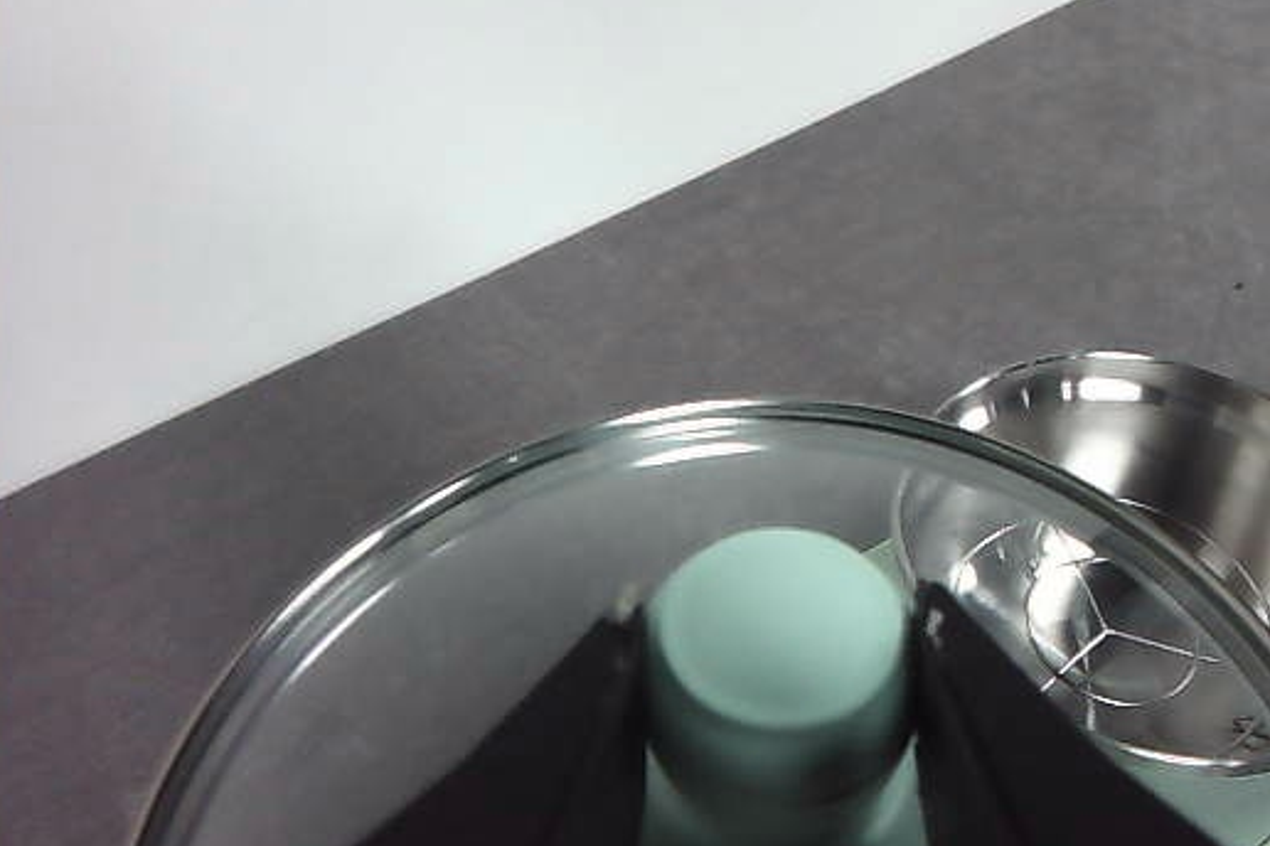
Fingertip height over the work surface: 32.7 centimeters.
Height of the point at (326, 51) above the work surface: 16.2 centimeters.
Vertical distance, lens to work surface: 43.6 centimeters.
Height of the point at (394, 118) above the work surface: 11.6 centimeters.
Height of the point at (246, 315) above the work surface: 4.1 centimeters.
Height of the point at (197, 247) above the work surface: 8.9 centimeters.
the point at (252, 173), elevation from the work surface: 11.6 centimeters.
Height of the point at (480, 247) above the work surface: 1.9 centimeters.
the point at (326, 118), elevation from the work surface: 12.9 centimeters.
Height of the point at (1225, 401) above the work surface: 14.7 centimeters.
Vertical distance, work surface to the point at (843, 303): 0.0 centimeters.
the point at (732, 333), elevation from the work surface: 0.0 centimeters.
